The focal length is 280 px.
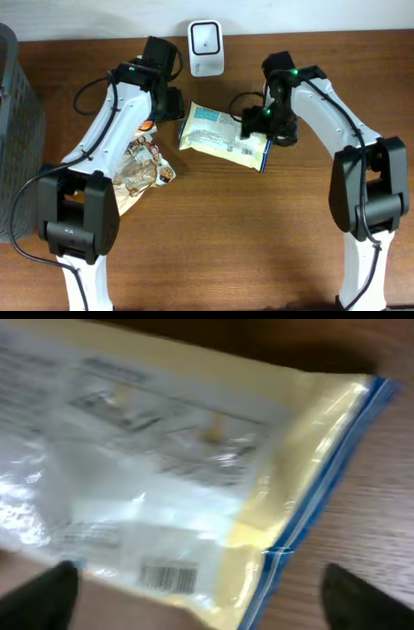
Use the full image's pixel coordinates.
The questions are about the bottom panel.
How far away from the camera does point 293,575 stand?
0.14m

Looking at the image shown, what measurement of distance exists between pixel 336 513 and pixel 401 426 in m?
0.04

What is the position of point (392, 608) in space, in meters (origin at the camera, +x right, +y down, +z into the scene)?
(0.042, 0.030, 0.065)

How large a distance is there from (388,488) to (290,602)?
0.08m

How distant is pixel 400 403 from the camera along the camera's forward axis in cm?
9.5

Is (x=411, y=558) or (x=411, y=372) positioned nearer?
(x=411, y=372)

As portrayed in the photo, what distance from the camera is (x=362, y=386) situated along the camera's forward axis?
0.09 m

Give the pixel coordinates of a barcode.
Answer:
[169, 575]

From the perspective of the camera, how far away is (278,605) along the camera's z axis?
0.488 feet

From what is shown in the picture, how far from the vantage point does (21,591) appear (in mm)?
68

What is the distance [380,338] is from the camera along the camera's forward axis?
8.9cm

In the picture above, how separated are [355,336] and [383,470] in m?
0.05

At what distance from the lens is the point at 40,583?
0.240ft

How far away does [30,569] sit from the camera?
0.627ft

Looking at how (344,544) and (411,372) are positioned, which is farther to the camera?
(344,544)

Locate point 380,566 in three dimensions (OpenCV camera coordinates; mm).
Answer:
(76, 40, 124)

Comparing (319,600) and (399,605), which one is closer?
(399,605)

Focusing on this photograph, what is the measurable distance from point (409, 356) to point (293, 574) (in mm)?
101
